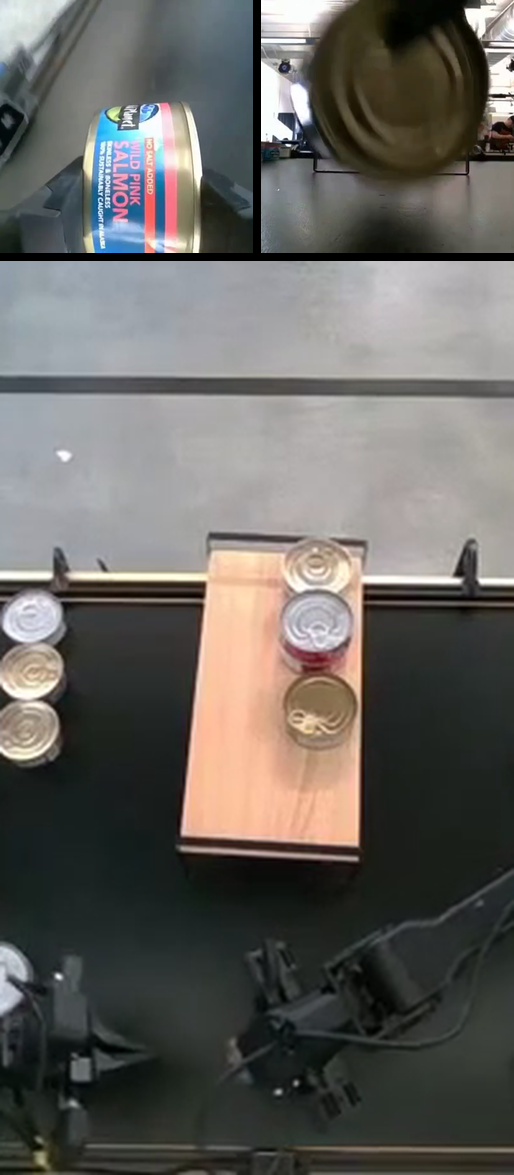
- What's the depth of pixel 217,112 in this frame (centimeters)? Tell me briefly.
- Close to 20.6 cm.
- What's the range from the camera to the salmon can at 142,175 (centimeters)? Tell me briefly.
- Approximately 8.1 cm.
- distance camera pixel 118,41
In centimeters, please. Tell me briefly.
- 21.8 cm from the camera.
